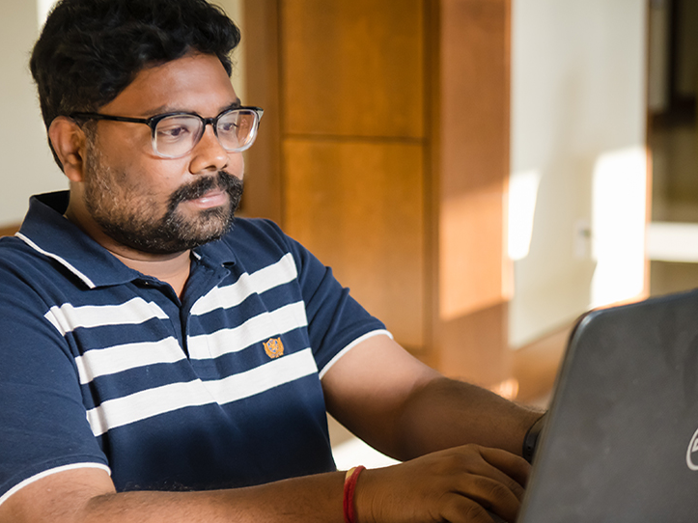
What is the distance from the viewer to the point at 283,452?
1338mm

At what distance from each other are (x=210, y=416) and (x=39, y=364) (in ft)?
0.84

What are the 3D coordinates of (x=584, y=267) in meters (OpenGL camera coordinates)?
(0.93, -0.03, -4.04)

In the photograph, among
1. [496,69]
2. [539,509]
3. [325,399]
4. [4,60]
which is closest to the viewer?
[539,509]

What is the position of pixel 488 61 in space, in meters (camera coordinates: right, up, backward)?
(0.46, 0.67, -3.40)

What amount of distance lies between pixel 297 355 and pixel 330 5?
2354 millimetres

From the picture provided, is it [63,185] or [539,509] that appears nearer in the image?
[539,509]

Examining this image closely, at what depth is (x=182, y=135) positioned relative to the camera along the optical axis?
4.07 feet

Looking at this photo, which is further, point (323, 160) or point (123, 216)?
point (323, 160)

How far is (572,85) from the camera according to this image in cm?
379

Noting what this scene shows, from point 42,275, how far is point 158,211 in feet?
0.55

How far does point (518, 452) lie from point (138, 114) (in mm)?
627

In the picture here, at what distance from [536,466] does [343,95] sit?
9.65ft

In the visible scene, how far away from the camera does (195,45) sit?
1.25 metres

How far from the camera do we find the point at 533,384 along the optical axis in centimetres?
374

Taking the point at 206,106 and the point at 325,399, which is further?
the point at 325,399

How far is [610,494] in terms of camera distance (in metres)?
0.76

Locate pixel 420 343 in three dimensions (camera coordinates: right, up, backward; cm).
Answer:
(25, -29, -356)

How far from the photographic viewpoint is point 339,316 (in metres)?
1.47

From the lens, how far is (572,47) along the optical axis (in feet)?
12.4

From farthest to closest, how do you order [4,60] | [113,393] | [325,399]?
[4,60], [325,399], [113,393]

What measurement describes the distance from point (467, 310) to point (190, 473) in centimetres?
236

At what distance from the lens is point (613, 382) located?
28.2 inches
